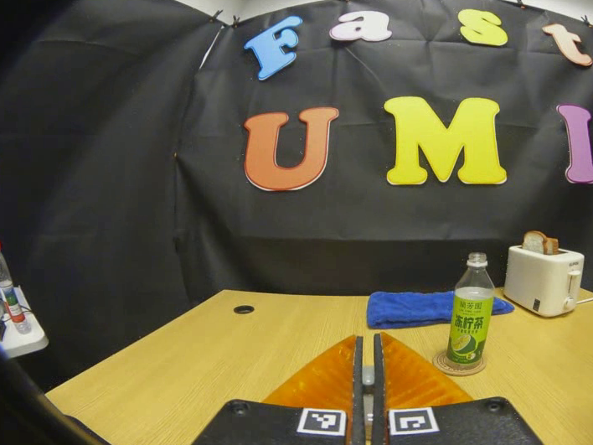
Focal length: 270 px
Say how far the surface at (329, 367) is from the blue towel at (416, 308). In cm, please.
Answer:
Somewhere around 47.5 centimeters.
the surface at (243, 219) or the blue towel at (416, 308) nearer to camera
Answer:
The blue towel at (416, 308) is nearer the lens.
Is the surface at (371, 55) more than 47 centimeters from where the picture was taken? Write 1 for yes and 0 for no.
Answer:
1
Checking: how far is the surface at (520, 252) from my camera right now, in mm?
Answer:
It's about 450 millimeters away.
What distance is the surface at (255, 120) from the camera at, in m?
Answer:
Maybe 0.819 meters.
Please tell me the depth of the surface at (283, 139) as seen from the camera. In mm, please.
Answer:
Close to 783 millimeters.
